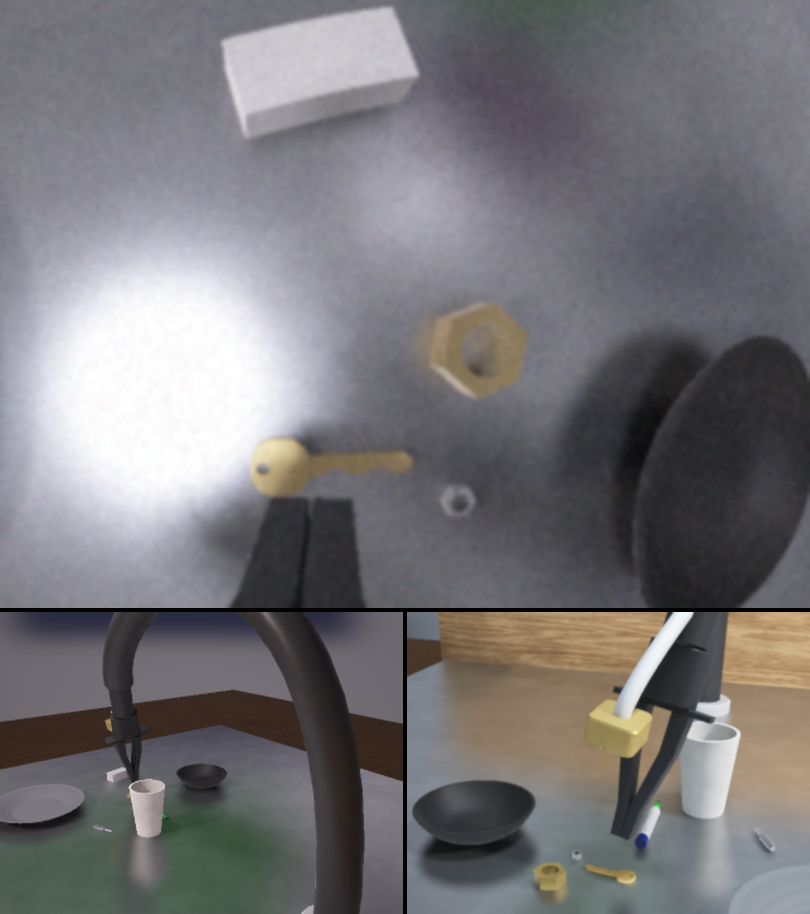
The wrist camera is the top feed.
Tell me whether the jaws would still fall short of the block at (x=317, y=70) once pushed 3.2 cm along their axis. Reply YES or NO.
YES
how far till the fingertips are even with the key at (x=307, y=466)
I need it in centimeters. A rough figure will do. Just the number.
4
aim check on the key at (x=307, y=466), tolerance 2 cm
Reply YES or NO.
YES
